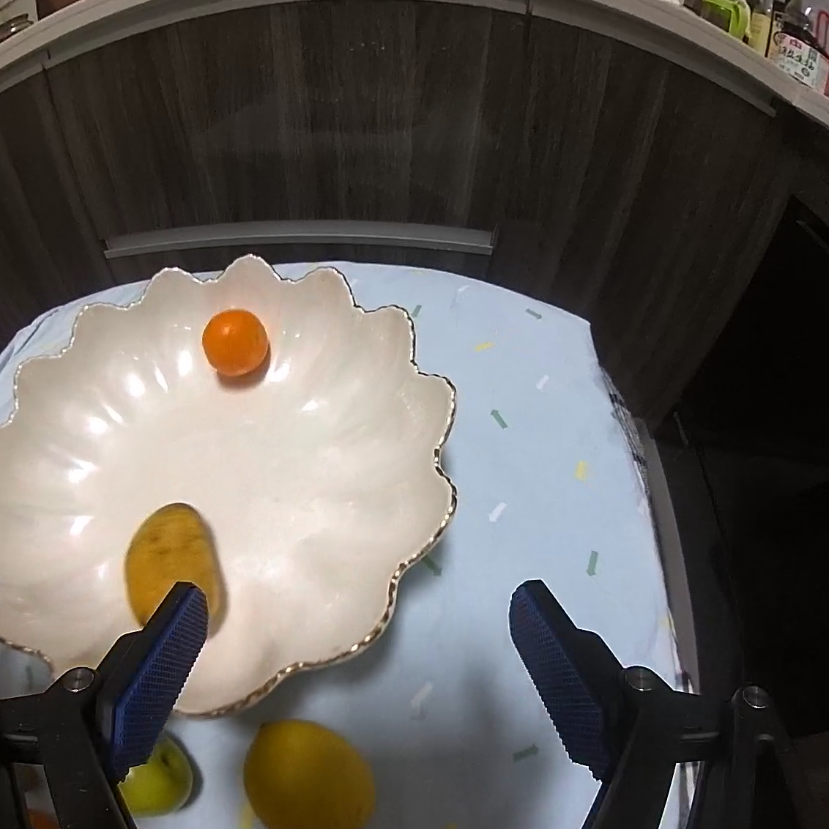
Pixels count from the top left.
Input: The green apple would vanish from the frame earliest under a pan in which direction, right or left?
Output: right
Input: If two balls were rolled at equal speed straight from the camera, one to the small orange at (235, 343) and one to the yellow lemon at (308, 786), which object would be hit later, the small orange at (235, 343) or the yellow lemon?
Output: the small orange
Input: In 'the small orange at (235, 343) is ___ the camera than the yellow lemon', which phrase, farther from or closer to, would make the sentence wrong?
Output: closer to
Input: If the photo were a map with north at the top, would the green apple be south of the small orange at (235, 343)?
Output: yes
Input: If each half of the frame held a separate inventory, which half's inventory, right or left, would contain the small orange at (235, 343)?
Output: left
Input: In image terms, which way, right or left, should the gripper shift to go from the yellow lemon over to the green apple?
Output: left
